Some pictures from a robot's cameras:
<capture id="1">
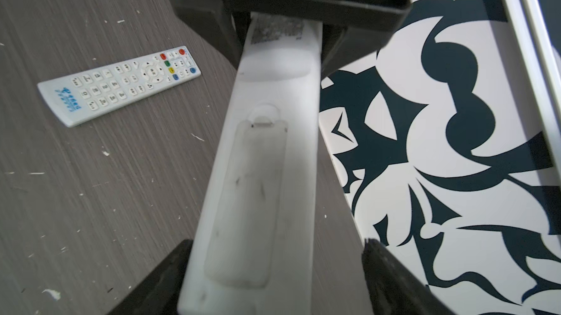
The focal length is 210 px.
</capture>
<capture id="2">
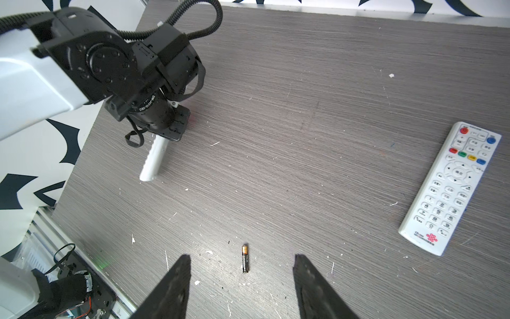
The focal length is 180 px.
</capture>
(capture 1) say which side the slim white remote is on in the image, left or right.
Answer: Left
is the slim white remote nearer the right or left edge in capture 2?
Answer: Right
